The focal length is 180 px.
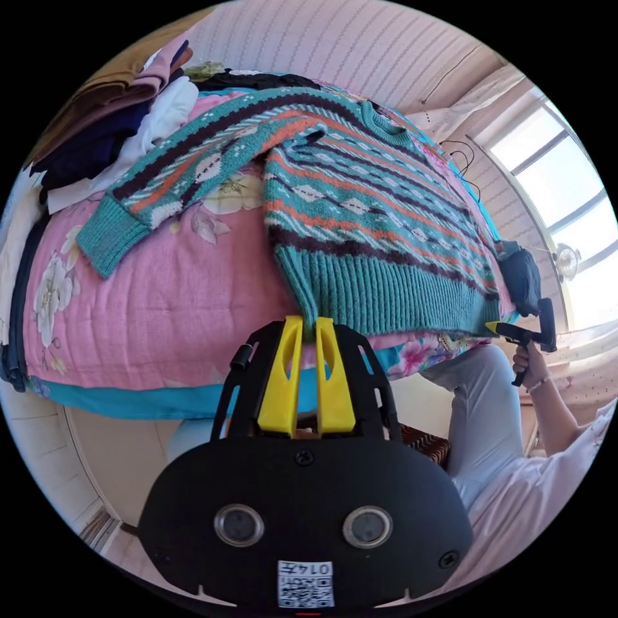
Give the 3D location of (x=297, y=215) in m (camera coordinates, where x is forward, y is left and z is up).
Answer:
(0.210, 0.017, 0.127)

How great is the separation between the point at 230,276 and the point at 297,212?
0.116 metres

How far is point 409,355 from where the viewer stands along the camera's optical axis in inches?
11.47

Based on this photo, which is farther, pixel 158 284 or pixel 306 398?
pixel 306 398

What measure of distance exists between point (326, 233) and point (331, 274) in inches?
2.48

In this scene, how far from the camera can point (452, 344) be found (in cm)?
34.4

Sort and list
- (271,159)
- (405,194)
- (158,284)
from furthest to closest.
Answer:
(405,194) → (271,159) → (158,284)

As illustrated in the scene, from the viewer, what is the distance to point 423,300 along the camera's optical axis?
0.833 feet

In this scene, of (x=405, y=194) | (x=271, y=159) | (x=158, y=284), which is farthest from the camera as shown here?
(x=405, y=194)

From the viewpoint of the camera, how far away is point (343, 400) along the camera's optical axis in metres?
0.070

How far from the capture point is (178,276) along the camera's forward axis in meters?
0.170

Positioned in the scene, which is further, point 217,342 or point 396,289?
point 396,289

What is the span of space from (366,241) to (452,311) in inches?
8.71

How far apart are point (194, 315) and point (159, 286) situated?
0.057 metres

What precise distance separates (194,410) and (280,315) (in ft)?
0.522

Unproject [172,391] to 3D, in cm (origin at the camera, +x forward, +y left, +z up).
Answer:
(16.3, 15.9, -8.6)

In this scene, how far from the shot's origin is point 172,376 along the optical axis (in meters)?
0.160

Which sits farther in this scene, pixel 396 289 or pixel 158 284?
pixel 396 289

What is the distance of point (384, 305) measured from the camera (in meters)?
0.228

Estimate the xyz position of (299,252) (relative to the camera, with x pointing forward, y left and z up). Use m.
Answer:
(0.196, 0.012, 0.071)

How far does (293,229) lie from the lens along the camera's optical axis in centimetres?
19.8

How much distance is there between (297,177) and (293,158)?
2.32 inches

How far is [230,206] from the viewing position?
0.667 feet
